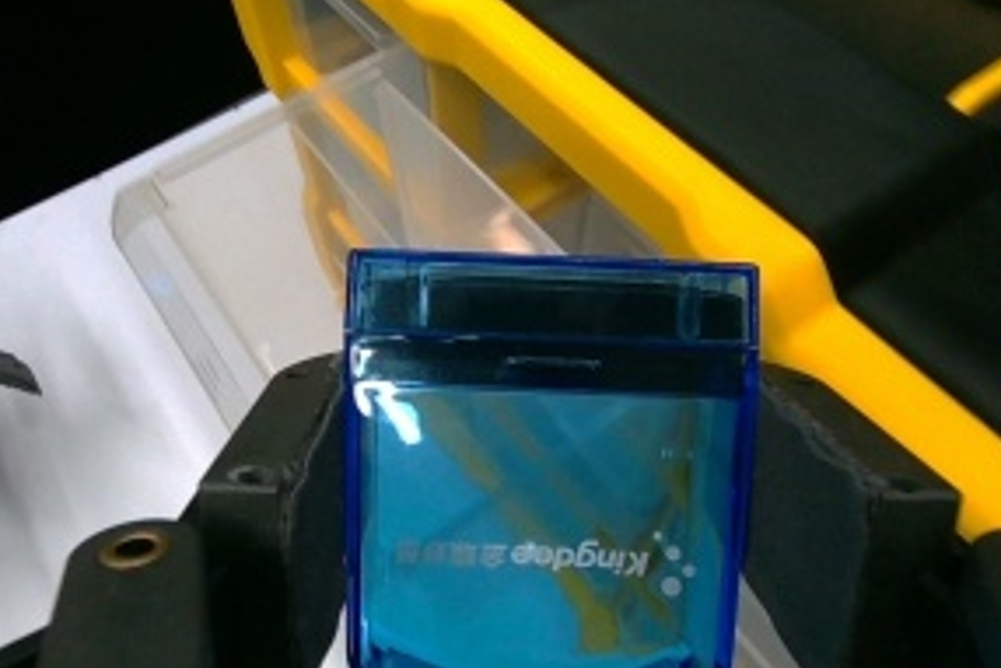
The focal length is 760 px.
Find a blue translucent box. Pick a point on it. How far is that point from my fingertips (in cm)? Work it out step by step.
Where the fingertips would meet: pixel (524, 397), depth: about 11.2 cm
Blue translucent box: pixel (551, 624), depth: about 8.7 cm
Forward = object depth - fingertip depth = 8.7 - 11.2 = -2.5 cm
Right of the fingertips: about 0.1 cm
Down from the fingertips: about 2.5 cm
Total distance = sqrt(forward^2 + right^2 + down^2) = sqrt((-2.5)^2 + 0.1^2 + 2.5^2) = 3.5 cm
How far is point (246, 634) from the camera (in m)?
0.069
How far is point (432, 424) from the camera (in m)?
0.088
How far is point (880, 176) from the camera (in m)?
0.143
